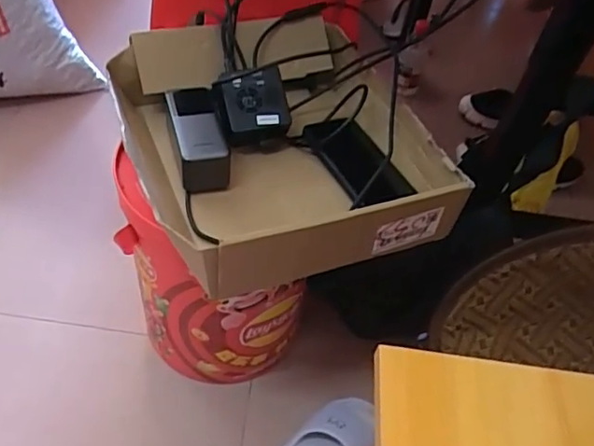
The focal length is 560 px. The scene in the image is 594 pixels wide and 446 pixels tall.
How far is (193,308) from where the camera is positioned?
2.227 feet

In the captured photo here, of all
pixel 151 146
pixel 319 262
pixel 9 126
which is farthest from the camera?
pixel 9 126

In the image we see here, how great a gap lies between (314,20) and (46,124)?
730mm

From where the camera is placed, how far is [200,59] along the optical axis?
0.705m

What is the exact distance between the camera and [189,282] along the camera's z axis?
25.25 inches

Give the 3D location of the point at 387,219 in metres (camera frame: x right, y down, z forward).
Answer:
(0.086, -0.003, 0.543)

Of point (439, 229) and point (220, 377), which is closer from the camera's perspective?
point (439, 229)

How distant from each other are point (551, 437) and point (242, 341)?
1.563 feet

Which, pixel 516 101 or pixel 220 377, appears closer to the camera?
pixel 516 101

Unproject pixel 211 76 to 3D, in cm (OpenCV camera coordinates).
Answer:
(-10.9, -18.5, 69.8)

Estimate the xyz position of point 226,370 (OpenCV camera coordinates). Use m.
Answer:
(-0.104, 0.217, 0.811)

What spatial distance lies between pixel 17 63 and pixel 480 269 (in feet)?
3.051

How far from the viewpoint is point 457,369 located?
0.340m

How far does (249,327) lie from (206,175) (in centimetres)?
22.9

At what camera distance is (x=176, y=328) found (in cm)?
73.8

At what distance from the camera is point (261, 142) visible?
66.5cm

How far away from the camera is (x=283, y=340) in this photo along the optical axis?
0.822 metres

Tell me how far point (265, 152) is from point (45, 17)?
2.405 feet

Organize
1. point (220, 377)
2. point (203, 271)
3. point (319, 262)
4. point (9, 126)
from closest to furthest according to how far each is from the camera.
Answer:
point (203, 271)
point (319, 262)
point (220, 377)
point (9, 126)

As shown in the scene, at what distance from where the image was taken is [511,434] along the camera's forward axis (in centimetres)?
32.2

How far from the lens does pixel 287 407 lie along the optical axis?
816 mm

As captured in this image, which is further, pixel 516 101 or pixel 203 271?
pixel 516 101

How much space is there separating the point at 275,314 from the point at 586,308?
39.8 cm
